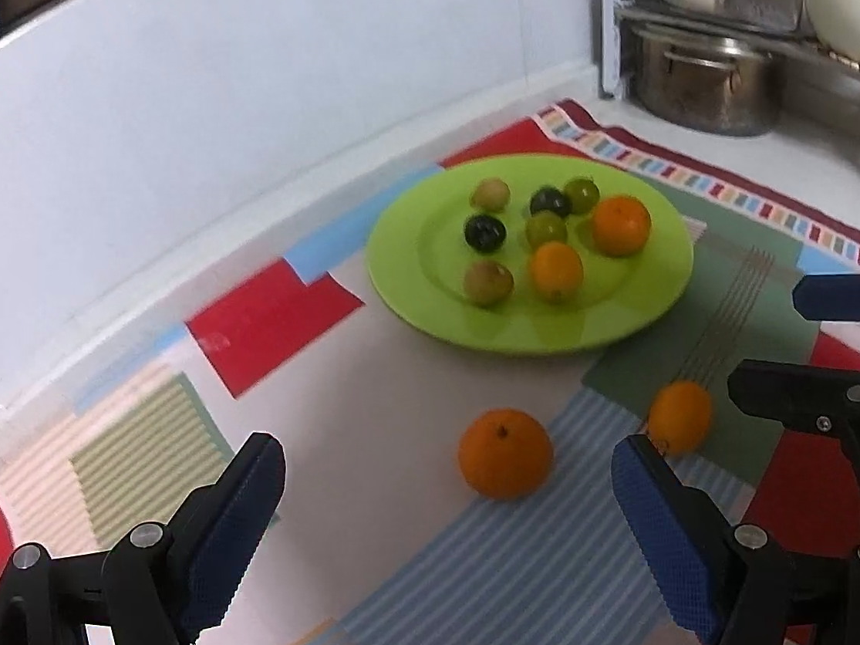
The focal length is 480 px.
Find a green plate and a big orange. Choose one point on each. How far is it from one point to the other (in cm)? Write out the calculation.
Green plate: pixel (421, 257), depth ≈ 31.6 cm
Big orange: pixel (502, 448), depth ≈ 18.3 cm
Difference in the image plane ≈ 9.9 cm
Depth difference = 31.6 − 18.3 = 13.3 cm
Total distance = √(difference in the image plane² + depth difference²) = √(9.9² + 13.3²) = 16.6 cm
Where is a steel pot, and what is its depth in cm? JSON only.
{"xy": [699, 82], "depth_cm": 40.5}
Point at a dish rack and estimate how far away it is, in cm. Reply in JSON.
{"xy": [815, 72], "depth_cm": 43.6}
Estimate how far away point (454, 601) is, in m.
0.168
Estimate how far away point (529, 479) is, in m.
0.184
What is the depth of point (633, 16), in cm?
42.0
